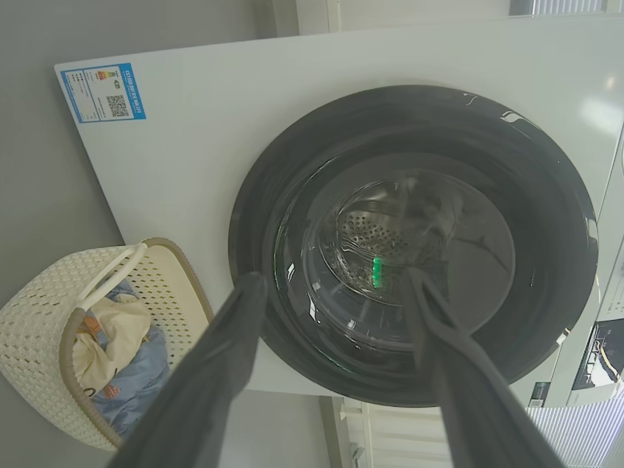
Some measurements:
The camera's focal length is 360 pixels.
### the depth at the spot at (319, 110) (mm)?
411 mm.

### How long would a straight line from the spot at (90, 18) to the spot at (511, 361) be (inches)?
32.0 in.

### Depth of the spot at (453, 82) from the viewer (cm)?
38.7 cm.

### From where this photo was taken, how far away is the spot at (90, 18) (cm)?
57.1 cm.

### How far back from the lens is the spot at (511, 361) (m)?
0.498 m.

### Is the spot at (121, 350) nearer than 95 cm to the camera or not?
Yes.

